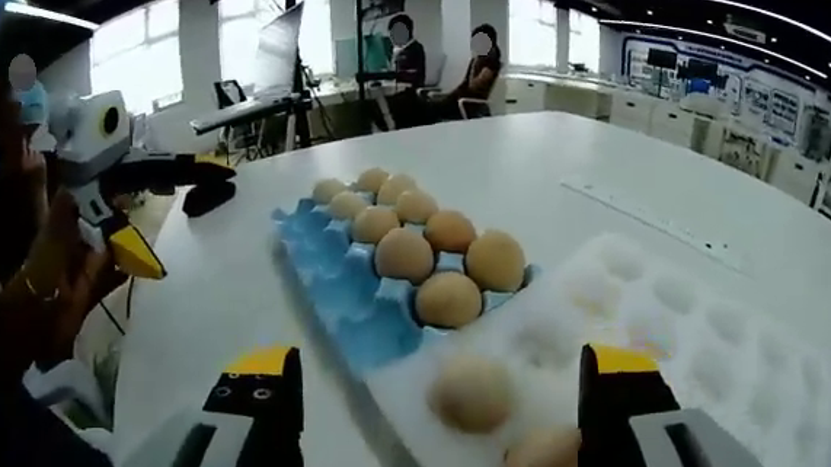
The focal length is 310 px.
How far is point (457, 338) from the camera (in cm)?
15.9
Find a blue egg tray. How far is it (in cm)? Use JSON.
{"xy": [363, 307], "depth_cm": 18.8}
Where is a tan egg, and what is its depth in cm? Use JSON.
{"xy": [403, 256], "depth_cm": 20.2}
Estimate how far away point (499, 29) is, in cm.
416.0
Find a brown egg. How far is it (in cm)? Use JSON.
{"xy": [450, 303], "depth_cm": 17.0}
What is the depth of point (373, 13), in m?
1.645
